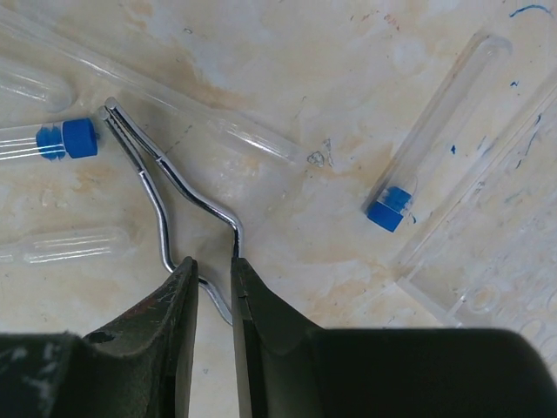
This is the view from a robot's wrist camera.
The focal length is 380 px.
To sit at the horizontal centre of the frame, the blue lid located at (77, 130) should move right.
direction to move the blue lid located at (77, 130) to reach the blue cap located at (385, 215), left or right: right
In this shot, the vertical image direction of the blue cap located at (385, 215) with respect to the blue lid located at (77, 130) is down.
